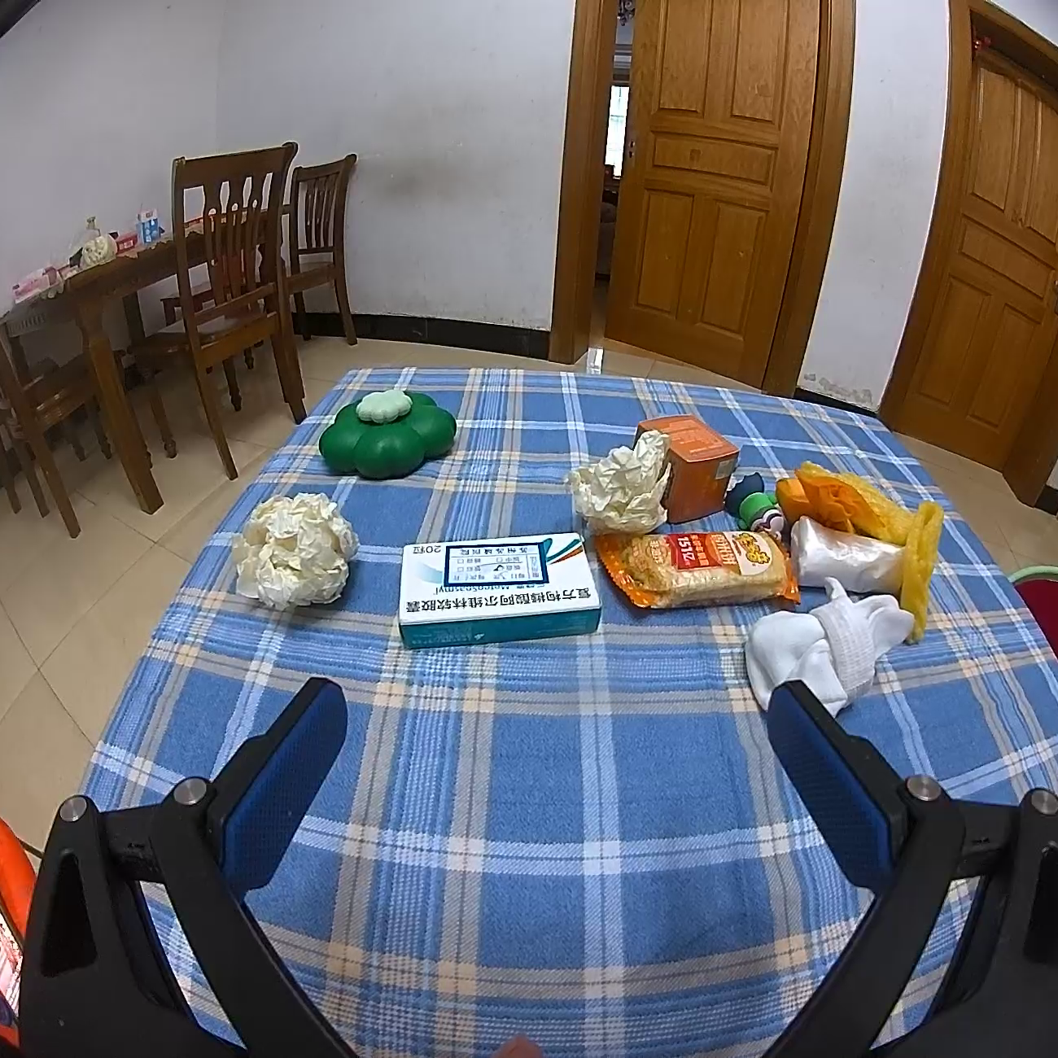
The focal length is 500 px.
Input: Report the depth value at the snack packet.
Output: 238 millimetres
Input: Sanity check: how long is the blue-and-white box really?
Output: 89 millimetres
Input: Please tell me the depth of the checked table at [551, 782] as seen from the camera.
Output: 173 millimetres
